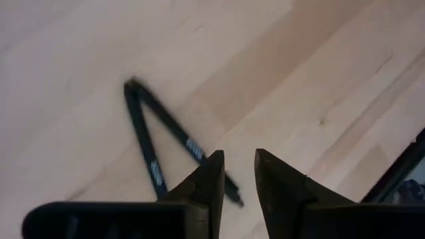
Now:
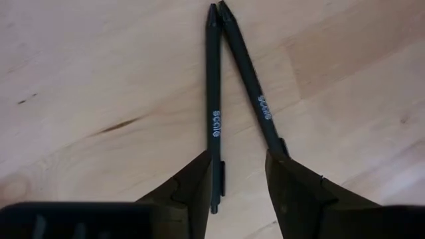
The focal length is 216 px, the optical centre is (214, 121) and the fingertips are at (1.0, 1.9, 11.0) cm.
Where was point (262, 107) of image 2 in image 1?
[193, 150]
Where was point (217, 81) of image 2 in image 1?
[146, 139]
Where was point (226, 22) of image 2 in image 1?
[140, 92]
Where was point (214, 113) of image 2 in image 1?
[152, 163]
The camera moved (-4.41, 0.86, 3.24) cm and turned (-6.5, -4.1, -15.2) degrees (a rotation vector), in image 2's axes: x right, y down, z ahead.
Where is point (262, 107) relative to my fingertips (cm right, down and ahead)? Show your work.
Match in image 1: (193, 150)
Lens distortion: small
Without the rotation = (193, 150) rotated by (6.5, 4.1, 15.2) degrees = (205, 121)
Parallax in x = 205 - 262 = -57 px
Pixels from centre = 205 - 214 = -9 px
Depth = (focal length * move right - pixels from centre * move ahead) / parallax = (216 * (-4.41) - (-9) * 3.24) / (-57) = (-952.56 - (-29.16)) / (-57) = -923.4 / (-57) = 16.2 cm
Right of the camera = (x - centre x) * depth / focal length = (262 - 214) * 16.2 / 216 = 3.6 cm
Down from the camera = (y - centre y) * depth / focal length = (107 - 121) * 16.2 / 216 = -1.0 cm
Offset = (right, down, depth) - fingertips = (3.6, -1.0, 16.2) - (1.0, 1.9, 11.0) = (2.6, -2.9, 5.2) cm
Between the fingers? no
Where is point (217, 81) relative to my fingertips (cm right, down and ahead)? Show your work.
Match in image 1: (146, 139)
Lens distortion: small
Without the rotation = (146, 139) rotated by (6.5, 4.1, 15.2) degrees = (163, 99)
Parallax in x = 163 - 217 = -54 px
Pixels from centre = 163 - 214 = -51 px
Depth = (focal length * move right - pixels from centre * move ahead) / parallax = (216 * (-4.41) - (-51) * 3.24) / (-54) = (-952.56 - (-165.24)) / (-54) = -787.32 / (-54) = 14.6 cm
Right of the camera = (x - centre x) * depth / focal length = (217 - 214) * 14.6 / 216 = 0.2 cm
Down from the camera = (y - centre y) * depth / focal length = (81 - 121) * 14.6 / 216 = -2.7 cm
Offset = (right, down, depth) - fingertips = (0.2, -2.7, 14.6) - (1.0, 1.9, 11.0) = (-0.8, -4.6, 3.6) cm
Between the fingers? no
